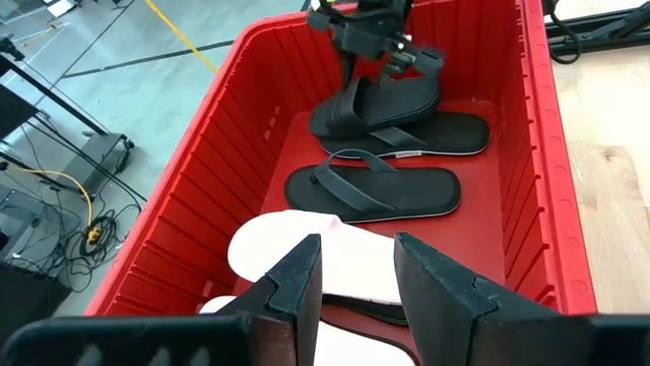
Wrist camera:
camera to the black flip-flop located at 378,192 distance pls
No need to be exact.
Around 532 millimeters
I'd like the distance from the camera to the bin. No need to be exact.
Around 481 millimeters
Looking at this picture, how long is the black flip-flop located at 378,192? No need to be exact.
Around 292 millimeters
